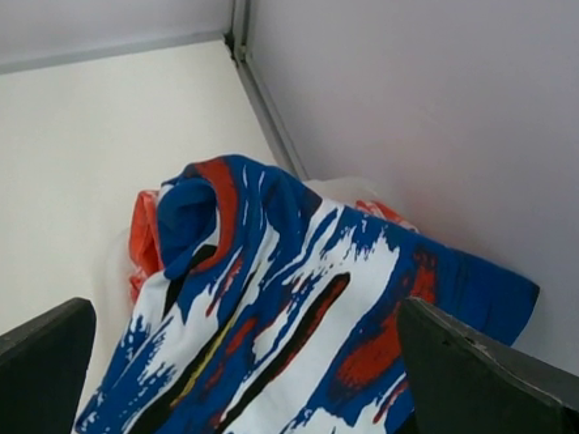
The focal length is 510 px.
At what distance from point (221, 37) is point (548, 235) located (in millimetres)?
535

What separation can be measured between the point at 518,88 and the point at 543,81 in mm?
17

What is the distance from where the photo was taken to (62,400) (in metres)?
0.118

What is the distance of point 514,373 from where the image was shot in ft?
0.299

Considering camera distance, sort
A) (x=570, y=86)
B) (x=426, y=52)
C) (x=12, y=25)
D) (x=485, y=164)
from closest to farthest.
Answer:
(x=570, y=86)
(x=485, y=164)
(x=426, y=52)
(x=12, y=25)

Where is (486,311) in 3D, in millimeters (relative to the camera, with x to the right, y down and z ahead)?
(123, 60, 325)

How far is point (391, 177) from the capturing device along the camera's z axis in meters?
0.472

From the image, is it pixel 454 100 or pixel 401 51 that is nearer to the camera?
pixel 454 100

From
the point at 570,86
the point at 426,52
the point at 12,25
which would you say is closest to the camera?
the point at 570,86

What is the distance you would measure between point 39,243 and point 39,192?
0.063 metres

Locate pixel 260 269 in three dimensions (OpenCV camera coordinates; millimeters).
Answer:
(-18, 33, 313)

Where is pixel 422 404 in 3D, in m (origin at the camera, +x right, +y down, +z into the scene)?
(0.033, 0.047, 0.128)

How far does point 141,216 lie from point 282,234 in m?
0.114

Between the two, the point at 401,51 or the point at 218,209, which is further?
the point at 401,51

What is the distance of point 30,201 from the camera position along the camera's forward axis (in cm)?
53.3

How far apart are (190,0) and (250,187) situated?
1.546 feet

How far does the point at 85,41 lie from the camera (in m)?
0.657

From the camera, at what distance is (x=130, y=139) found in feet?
1.951

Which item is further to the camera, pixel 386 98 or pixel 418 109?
pixel 386 98

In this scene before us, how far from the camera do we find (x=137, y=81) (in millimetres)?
643

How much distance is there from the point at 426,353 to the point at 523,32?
0.254 meters

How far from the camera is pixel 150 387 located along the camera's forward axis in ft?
0.969

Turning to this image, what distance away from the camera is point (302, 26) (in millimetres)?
569
